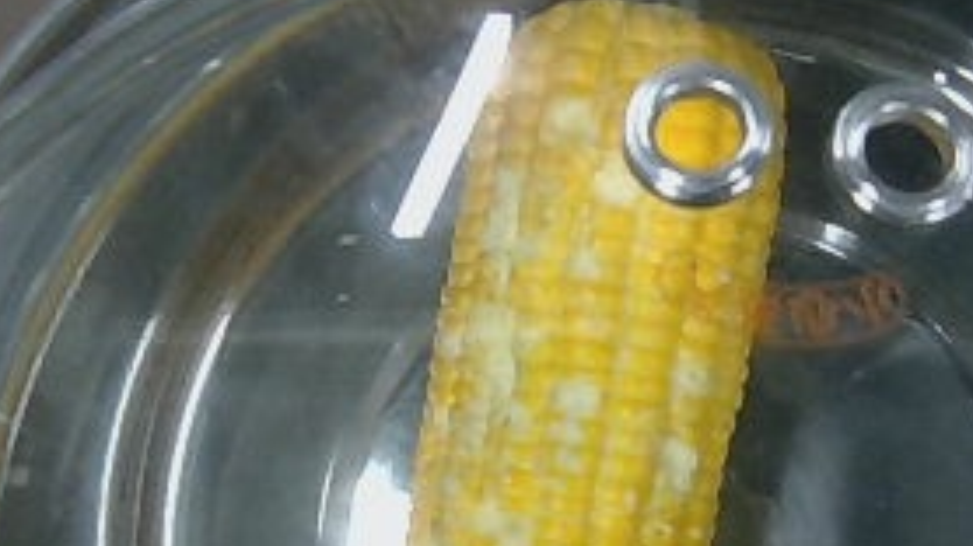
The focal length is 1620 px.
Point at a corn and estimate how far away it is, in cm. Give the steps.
Location: (593, 337)
Edge pixels: (427, 403), (724, 455)
Span in pixels = sqrt((724 - 427)**2 + (455 - 403)**2) = 302 px
Real span ~ 4.5 cm
Distance from the camera = focal length * real span / span in pixels = 1620 * 4.5 / 302 = 24.1 cm
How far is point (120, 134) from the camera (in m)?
0.201
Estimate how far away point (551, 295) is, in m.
0.234
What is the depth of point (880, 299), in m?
0.263
